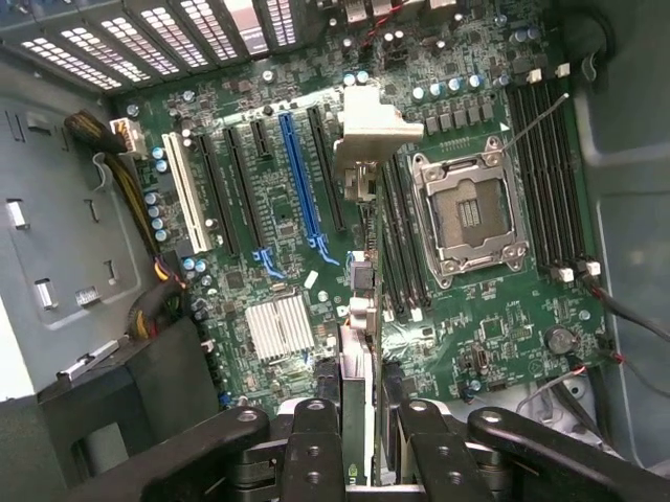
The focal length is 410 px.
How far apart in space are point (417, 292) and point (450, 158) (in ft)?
0.336

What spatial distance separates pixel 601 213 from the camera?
302mm

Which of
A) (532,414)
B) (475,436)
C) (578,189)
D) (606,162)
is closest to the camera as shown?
(475,436)

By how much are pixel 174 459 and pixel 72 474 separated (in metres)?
0.131

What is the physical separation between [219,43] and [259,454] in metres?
0.244

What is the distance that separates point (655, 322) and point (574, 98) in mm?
167

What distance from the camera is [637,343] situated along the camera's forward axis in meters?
0.297

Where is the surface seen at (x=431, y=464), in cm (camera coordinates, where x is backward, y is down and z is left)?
(-8.3, 4.2, -2.0)

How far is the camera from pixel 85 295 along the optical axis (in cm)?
22.0

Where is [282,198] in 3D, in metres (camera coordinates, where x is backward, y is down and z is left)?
(-0.304, -0.043, 0.038)

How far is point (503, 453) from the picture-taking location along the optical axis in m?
0.098

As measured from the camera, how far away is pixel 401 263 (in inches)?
12.14

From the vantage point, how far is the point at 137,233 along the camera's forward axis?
0.294m

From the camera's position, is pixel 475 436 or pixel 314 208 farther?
pixel 314 208

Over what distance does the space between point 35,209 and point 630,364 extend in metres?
0.392

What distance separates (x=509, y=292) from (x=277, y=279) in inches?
7.00

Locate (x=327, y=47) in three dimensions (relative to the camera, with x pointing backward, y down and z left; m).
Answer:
(-0.292, -0.149, 0.005)

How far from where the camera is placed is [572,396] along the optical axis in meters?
0.341

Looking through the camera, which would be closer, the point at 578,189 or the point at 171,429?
the point at 171,429

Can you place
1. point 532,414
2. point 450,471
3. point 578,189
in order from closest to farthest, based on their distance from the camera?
point 450,471 < point 578,189 < point 532,414

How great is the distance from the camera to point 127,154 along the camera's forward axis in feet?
0.928

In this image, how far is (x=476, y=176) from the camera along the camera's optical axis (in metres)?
0.300
